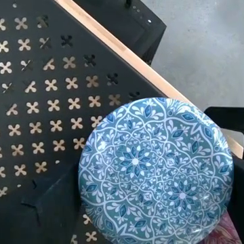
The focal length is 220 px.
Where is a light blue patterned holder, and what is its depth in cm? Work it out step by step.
Pixel: (157, 169)
Edges: (79, 170), (233, 170)
Span in pixels = 233 - 79 = 154 px
Actual span ≈ 6.1 cm
Distance = focal length × actual span / span in pixels = 220 × 6.1 / 154 = 8.7 cm
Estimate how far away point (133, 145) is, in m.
0.085
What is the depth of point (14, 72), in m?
0.119
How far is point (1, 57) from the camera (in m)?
0.118
